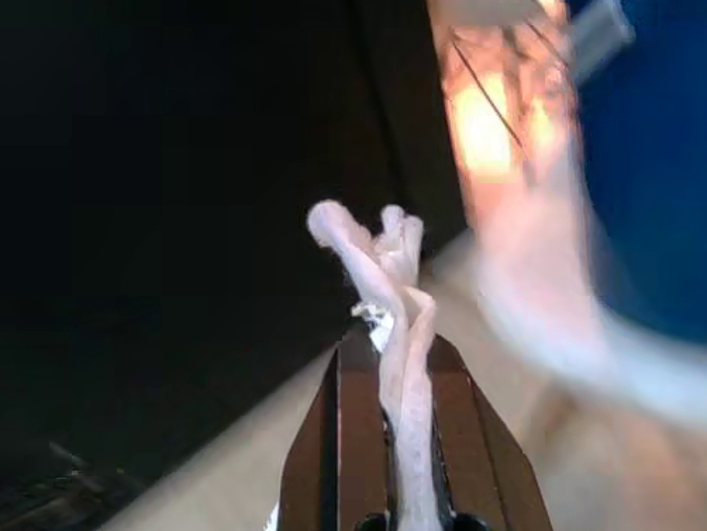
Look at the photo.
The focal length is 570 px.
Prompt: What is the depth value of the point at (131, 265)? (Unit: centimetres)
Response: 80.9 cm

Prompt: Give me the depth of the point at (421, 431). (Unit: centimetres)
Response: 7.5 cm

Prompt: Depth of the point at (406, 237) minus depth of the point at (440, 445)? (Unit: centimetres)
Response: 5.3 cm

